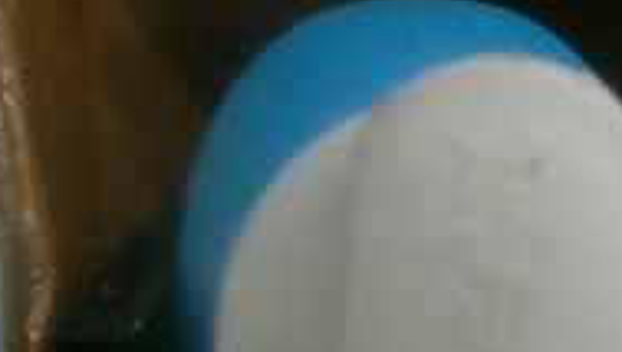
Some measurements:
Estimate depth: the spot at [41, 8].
0.080 m

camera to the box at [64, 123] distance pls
0.083 m

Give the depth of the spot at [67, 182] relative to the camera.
0.082 m

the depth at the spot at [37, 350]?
0.076 m

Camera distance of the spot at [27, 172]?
0.085 m

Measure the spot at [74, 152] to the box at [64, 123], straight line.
0.004 m

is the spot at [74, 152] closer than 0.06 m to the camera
no

